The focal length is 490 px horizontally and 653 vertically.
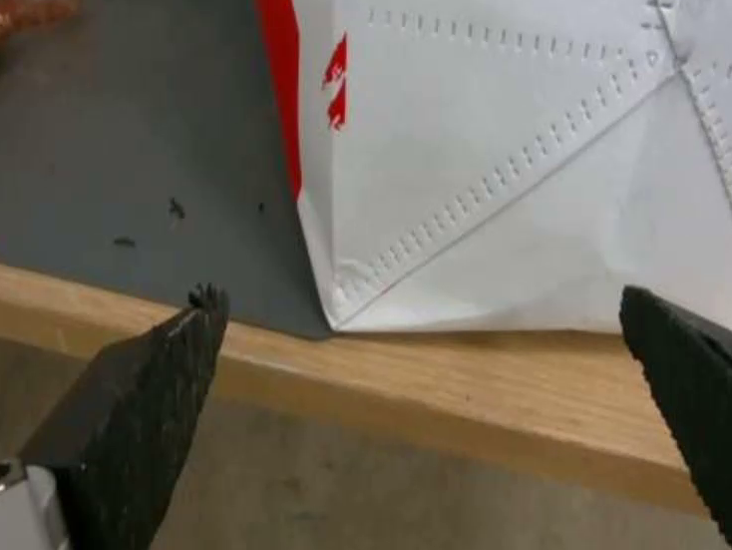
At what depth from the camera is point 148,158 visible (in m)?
0.277

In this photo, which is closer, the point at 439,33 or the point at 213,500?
the point at 439,33

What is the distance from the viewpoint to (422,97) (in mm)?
157

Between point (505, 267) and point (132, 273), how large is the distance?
170 millimetres

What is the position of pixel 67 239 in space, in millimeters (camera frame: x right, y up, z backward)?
(-144, 13, -241)

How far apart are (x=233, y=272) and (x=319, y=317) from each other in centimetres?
4.9

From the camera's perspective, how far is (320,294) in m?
0.205

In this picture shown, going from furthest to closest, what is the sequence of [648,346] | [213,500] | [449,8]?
[213,500] > [449,8] > [648,346]

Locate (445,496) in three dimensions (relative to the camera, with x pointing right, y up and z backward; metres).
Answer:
(0.151, -0.315, -0.898)

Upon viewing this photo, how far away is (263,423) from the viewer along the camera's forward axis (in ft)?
3.122

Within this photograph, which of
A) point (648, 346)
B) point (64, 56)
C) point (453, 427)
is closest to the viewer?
point (648, 346)

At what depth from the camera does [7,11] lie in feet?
1.032

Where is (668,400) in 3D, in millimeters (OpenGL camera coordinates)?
(68, -21, -104)

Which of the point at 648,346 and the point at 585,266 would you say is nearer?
the point at 648,346

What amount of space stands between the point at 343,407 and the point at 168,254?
10.8cm

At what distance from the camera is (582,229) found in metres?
0.169

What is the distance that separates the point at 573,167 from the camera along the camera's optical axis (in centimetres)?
15.9

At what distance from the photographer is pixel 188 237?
0.246m

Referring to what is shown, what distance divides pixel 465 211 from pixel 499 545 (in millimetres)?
815

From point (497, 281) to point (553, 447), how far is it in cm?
5.5

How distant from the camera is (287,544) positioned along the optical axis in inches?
32.73
